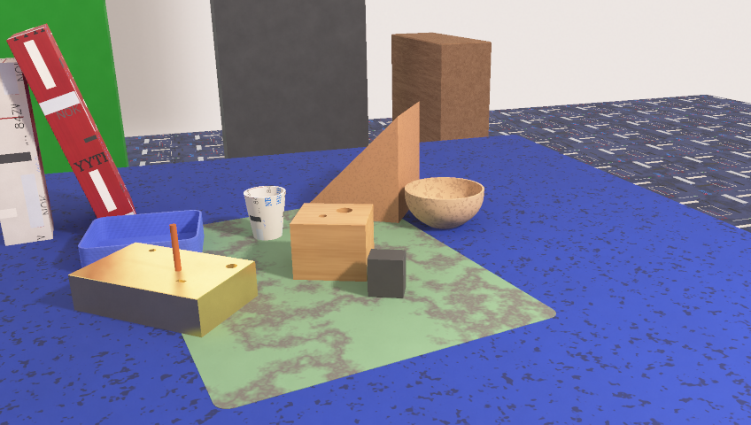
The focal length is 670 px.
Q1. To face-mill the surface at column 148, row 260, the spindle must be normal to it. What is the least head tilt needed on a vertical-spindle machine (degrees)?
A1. 0°

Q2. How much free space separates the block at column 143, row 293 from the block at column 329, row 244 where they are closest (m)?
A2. 0.05 metres

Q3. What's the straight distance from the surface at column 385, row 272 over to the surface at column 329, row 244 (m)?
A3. 0.07 metres

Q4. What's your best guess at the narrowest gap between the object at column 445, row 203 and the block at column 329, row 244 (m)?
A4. 0.09 metres

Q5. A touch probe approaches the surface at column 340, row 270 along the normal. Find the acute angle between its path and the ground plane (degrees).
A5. 0°

